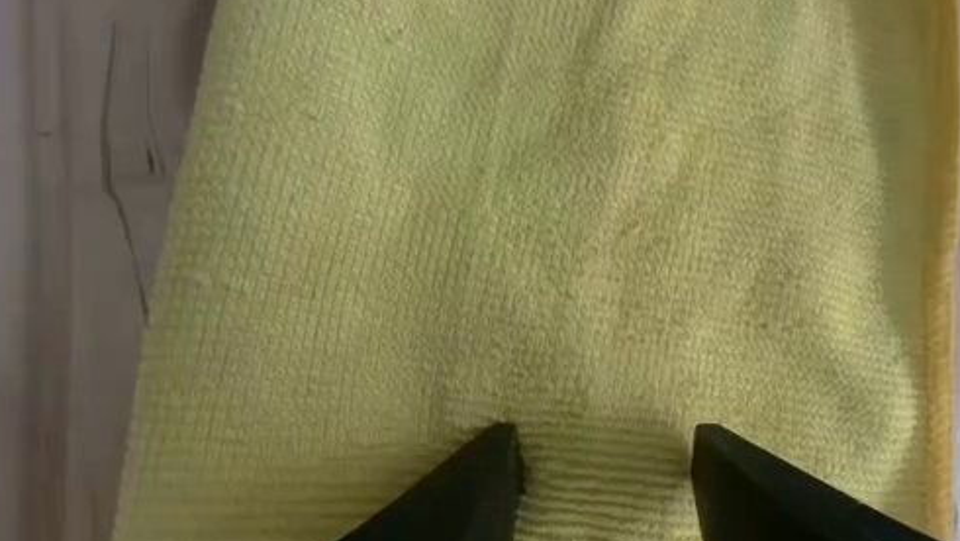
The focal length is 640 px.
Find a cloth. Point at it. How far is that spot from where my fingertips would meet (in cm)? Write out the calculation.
Where the fingertips would meet: pixel (607, 452), depth ≈ 10.9 cm
Cloth: pixel (567, 206), depth ≈ 11.0 cm
Forward = object depth - fingertip depth = 11.0 - 10.9 = 0.1 cm
Right of the fingertips ≈ -0.7 cm
Down from the fingertips ≈ -4.2 cm
Straight-line distance = sqrt(forward^2 + right^2 + down^2) = sqrt(0.1^2 + (-0.7)^2 + (-4.2)^2) = 4.3 cm
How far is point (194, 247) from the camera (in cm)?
9.1
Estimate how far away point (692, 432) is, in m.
0.111
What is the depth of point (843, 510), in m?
0.073
